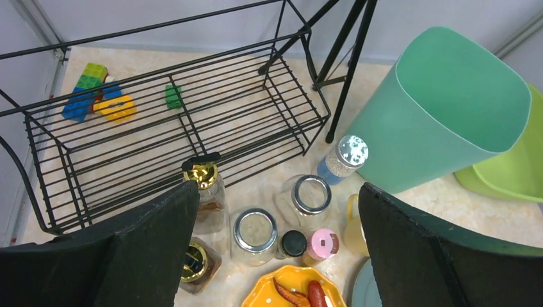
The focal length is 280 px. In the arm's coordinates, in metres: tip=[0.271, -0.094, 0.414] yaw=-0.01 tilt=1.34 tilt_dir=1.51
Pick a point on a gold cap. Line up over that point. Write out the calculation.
Gold cap: at (204, 173)
Going straight down, the gripper lands at: (234, 261)
Gap right in the picture ~ -0.049 m
Gap up in the picture ~ 0.060 m
Picture right, in the arm's axes = (cos(yaw), sin(yaw)) = (cos(-0.01), sin(-0.01)) = (1.000, -0.010)
Picture up, in the arm's axes = (-sin(yaw), cos(yaw)) = (0.010, 1.000)
Move = gap right * picture right + gap up * picture up = -0.049 * (1.000, -0.010) + 0.060 * (0.010, 1.000) = (-0.048, 0.060) m
New position = tip + move = (0.271, -0.094) + (-0.048, 0.060) = (0.223, -0.034) m
Distance to move = sqrt((-0.048)**2 + 0.060**2) = 0.077 m
Lined up before moving (within 0.02 m)? 0.077 >= 0.02, so no
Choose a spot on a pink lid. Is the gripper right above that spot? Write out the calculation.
Pink lid: at (323, 242)
Going straight down, the gripper lands at: (234, 261)
Gap right in the picture ~ 0.133 m
Gap up in the picture ~ 0.022 m
Picture right, in the arm's axes = (cos(yaw), sin(yaw)) = (cos(-0.01), sin(-0.01)) = (1.000, -0.010)
Picture up, in the arm's axes = (-sin(yaw), cos(yaw)) = (0.010, 1.000)
Move = gap right * picture right + gap up * picture up = 0.133 * (1.000, -0.010) + 0.022 * (0.010, 1.000) = (0.133, 0.021) m
New position = tip + move = (0.271, -0.094) + (0.133, 0.021) = (0.404, -0.073) m
Distance to move = sqrt(0.133**2 + 0.021**2) = 0.135 m
Lined up (within 0.02 m)? 0.135 >= 0.02, so no
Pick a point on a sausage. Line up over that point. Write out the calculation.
Sausage: at (316, 292)
Going straight down, the gripper lands at: (234, 261)
Gap right in the picture ~ 0.141 m
Gap up in the picture ~ -0.050 m
Picture right, in the arm's axes = (cos(yaw), sin(yaw)) = (cos(-0.01), sin(-0.01)) = (1.000, -0.010)
Picture up, in the arm's axes = (-sin(yaw), cos(yaw)) = (0.010, 1.000)
Move = gap right * picture right + gap up * picture up = 0.141 * (1.000, -0.010) + (-0.050) * (0.010, 1.000) = (0.140, -0.051) m
New position = tip + move = (0.271, -0.094) + (0.140, -0.051) = (0.411, -0.145) m
Distance to move = sqrt(0.140**2 + (-0.051)**2) = 0.149 m
Lined up before moving (within 0.02 m)? 0.149 >= 0.02, so no
